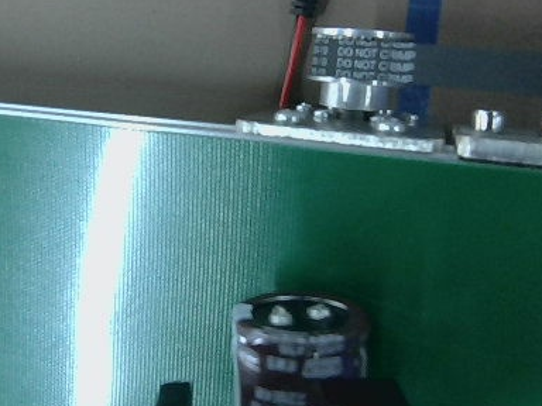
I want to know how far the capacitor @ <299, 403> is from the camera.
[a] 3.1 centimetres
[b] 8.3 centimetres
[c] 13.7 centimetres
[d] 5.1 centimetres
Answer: c
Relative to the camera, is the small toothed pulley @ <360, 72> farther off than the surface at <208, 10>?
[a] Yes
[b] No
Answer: b
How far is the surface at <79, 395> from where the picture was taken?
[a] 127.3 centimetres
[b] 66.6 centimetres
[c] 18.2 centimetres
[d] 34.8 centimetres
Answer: c
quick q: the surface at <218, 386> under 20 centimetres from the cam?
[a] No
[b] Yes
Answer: b
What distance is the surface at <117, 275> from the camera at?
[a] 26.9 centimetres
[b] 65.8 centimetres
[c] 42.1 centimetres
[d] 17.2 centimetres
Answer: d
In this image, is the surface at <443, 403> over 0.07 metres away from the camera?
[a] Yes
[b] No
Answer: a
